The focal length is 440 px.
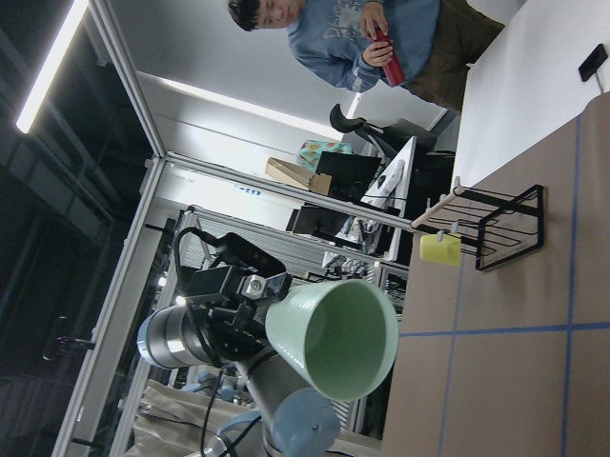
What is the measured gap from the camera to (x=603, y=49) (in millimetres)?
944

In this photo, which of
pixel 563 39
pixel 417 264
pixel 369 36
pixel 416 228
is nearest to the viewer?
pixel 416 228

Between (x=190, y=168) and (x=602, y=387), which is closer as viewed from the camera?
(x=602, y=387)

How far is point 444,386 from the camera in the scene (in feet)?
3.520

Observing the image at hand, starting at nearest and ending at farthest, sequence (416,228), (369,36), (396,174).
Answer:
(416,228) → (369,36) → (396,174)

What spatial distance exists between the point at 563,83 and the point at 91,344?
1.486 metres

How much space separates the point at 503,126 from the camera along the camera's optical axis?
134.0cm

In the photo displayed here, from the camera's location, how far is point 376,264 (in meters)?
2.169

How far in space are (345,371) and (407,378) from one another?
1098 millimetres

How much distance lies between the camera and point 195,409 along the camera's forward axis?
6.071 feet

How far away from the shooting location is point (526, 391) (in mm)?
765

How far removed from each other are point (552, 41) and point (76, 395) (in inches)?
66.33

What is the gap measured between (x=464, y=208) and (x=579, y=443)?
680 mm

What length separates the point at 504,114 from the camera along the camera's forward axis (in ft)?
4.437

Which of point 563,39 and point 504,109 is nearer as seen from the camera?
point 563,39

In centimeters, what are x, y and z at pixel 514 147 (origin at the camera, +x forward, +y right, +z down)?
(124.0, 59.0, -22.5)

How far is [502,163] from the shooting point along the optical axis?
128.5 cm

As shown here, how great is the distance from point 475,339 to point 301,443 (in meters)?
0.633

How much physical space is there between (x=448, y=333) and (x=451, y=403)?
172 millimetres

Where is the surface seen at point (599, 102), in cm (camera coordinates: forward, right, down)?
(75.8, 50.9, -21.6)

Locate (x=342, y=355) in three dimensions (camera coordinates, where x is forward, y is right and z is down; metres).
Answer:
(0.328, 0.028, 0.096)

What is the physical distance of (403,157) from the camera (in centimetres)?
250.0

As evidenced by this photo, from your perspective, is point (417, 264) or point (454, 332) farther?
point (417, 264)
